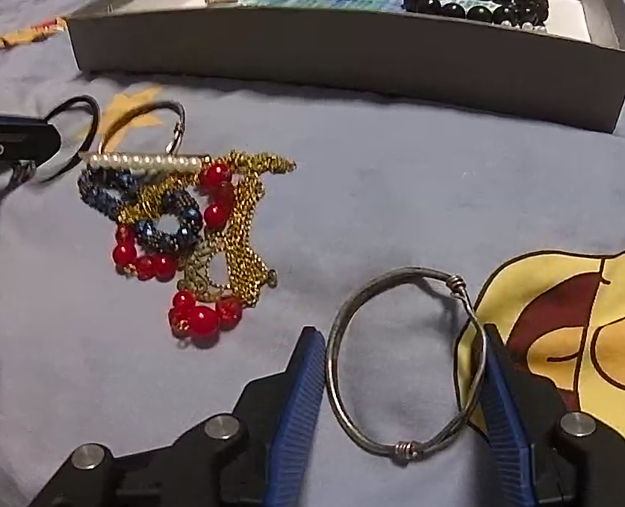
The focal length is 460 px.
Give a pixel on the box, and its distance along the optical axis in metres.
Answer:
[356,60], 0.168 metres

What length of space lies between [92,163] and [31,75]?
5.94 inches

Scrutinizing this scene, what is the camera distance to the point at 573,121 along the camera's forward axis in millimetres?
145

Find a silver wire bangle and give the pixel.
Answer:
[407,374]

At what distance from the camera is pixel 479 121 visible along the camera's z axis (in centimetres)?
15.3

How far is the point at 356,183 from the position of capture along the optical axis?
14.8cm

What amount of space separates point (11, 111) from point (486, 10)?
0.29 m

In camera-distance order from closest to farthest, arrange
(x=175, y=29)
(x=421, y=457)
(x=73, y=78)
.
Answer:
(x=421, y=457) → (x=175, y=29) → (x=73, y=78)

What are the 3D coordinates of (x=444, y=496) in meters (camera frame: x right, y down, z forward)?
(0.029, 0.058, 0.094)

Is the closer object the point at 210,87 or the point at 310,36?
the point at 310,36

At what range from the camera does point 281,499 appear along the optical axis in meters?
0.07

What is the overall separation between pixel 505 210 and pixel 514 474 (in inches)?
3.32

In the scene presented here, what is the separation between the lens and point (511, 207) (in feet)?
0.42

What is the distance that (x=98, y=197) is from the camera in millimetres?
182

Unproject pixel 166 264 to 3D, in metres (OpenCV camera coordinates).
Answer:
(-0.051, 0.004, 0.154)

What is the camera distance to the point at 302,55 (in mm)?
177

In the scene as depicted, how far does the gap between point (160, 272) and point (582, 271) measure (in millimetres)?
135

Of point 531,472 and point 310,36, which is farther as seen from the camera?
point 310,36

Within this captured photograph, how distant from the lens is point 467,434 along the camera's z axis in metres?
0.10
